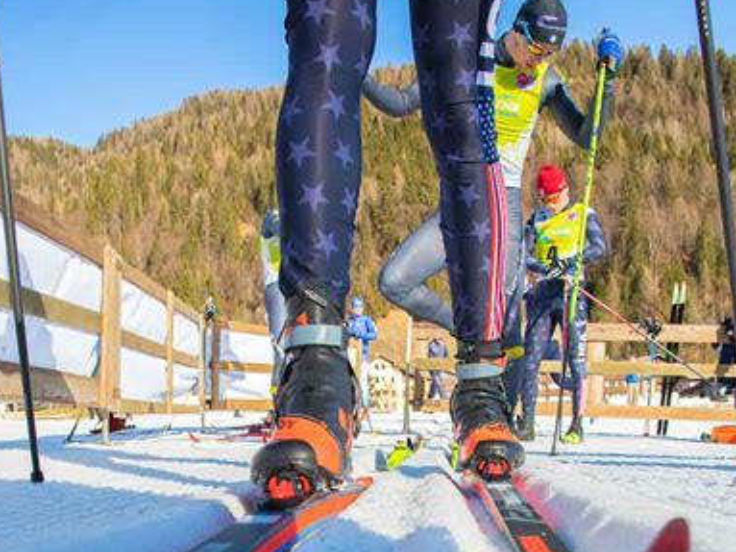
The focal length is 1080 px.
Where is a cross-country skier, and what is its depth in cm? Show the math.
Position in the image: (514, 139)
Edge pixels: (433, 320), (560, 0)
Apparent size = √((560 - 433)² + (320 - 0)²) = 344 px
Real size ≈ 137.3 cm
Distance = focal length · real size / apparent size = 1080 · 137.3 / 344 = 431.1 cm
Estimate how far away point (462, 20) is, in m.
2.595
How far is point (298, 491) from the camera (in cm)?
216.0
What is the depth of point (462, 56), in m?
2.616
